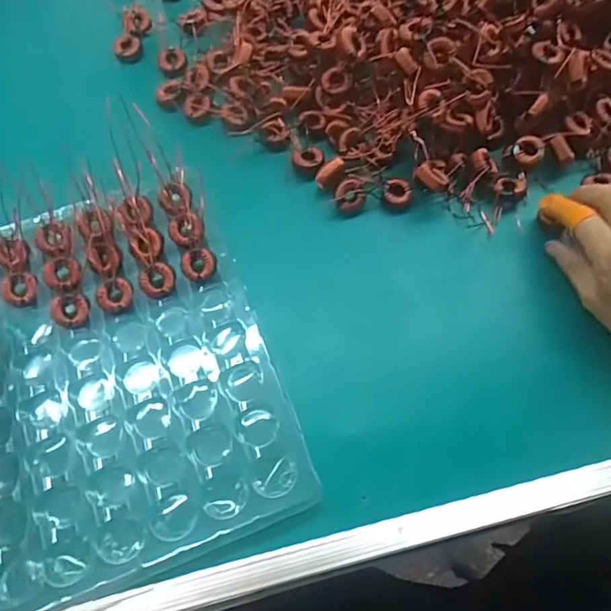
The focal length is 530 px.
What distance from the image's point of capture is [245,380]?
1.251ft

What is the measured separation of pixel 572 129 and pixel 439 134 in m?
0.108

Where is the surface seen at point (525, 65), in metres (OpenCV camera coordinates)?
(0.184, -0.201, 0.444)

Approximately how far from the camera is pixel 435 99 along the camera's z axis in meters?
0.413

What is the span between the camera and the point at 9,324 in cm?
40.7

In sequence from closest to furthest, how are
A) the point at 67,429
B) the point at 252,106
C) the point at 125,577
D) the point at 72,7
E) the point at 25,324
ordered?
the point at 125,577 < the point at 67,429 < the point at 25,324 < the point at 252,106 < the point at 72,7

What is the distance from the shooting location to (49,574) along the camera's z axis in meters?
0.332

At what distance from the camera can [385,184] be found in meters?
0.441

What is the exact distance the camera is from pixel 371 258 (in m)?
0.430

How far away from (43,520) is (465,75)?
438 millimetres

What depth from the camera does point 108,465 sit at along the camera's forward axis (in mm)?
354

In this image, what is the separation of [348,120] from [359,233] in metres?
0.099

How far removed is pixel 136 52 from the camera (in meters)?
0.522

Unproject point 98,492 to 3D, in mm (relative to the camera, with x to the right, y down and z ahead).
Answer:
(-136, 123, 349)

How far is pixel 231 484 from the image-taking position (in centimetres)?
35.6

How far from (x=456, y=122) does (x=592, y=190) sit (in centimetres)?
11.6

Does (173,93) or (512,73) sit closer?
(512,73)

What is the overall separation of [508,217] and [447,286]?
8.0 cm

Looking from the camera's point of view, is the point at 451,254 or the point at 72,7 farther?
the point at 72,7

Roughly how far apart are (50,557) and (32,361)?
0.444 feet

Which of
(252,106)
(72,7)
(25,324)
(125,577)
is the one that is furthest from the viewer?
(72,7)

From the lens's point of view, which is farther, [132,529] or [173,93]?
[173,93]

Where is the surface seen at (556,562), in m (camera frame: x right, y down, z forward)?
(0.234, 0.239, 0.493)
